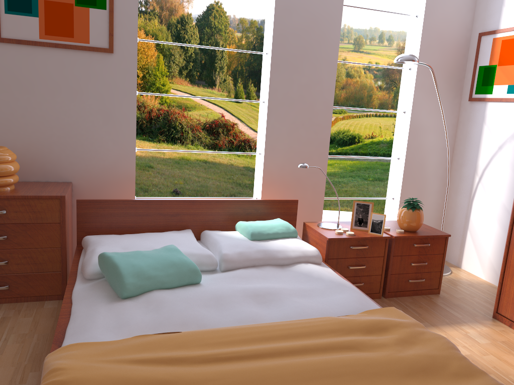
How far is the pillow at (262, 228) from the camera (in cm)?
279.3
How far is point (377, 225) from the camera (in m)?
2.808
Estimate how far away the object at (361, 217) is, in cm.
290.0
